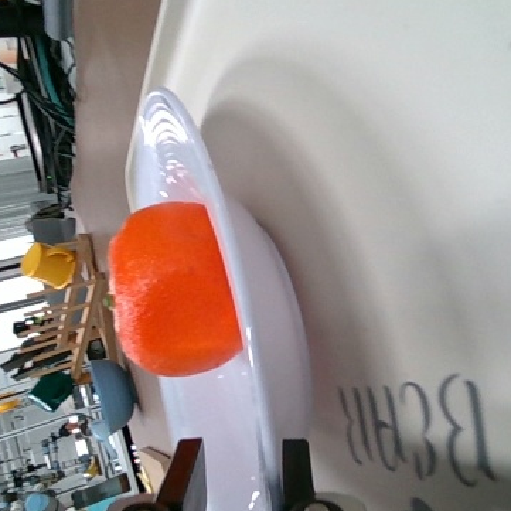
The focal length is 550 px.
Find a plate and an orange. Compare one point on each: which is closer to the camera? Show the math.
Plate: at (262, 351), depth ≈ 16.4 cm
Orange: at (173, 288), depth ≈ 19.8 cm
Comparison: 16.4 < 19.8
Answer: plate
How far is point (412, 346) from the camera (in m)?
0.16
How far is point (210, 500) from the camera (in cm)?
28.2
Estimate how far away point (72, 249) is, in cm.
98.7
